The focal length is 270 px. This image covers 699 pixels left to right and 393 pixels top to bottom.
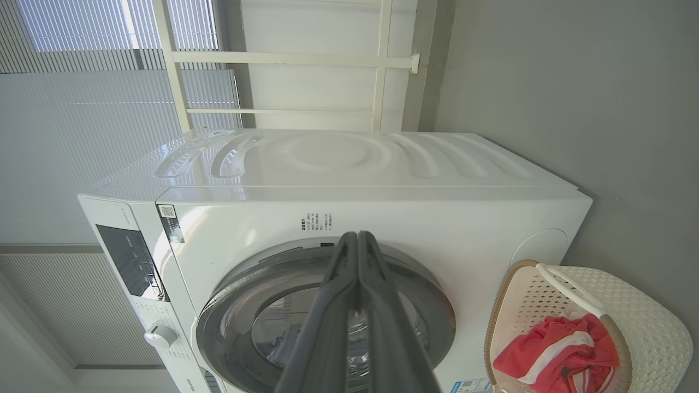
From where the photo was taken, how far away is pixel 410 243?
0.424 m

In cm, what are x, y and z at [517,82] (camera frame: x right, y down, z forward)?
(39.7, -26.9, 61.1)

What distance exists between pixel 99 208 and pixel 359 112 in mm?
906

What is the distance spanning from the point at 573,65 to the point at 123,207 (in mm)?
761

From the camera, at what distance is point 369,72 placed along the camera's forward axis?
104.8 cm

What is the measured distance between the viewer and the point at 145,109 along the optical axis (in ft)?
3.453

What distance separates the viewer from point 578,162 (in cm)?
45.5

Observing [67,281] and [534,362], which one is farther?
[67,281]

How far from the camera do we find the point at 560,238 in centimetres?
44.1

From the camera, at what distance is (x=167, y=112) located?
1.062 meters

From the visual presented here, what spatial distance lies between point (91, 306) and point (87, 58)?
1.381 meters

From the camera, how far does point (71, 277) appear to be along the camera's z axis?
1396mm

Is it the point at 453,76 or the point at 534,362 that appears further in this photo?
the point at 453,76

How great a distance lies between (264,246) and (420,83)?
0.874m

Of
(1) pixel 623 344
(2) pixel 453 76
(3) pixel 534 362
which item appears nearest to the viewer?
(1) pixel 623 344

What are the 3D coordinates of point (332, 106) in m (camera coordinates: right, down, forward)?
(-0.062, -0.372, 1.092)

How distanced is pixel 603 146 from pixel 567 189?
0.086m

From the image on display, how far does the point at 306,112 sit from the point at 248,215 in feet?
2.606

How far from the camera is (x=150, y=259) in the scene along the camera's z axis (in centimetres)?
40.0

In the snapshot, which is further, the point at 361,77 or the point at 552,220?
the point at 361,77

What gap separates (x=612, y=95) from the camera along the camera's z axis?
39.0 cm

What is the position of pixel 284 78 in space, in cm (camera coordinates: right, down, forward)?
(-24.6, -46.2, 103.2)

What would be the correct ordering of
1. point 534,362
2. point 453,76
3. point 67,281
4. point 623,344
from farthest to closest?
point 67,281 > point 453,76 > point 534,362 > point 623,344
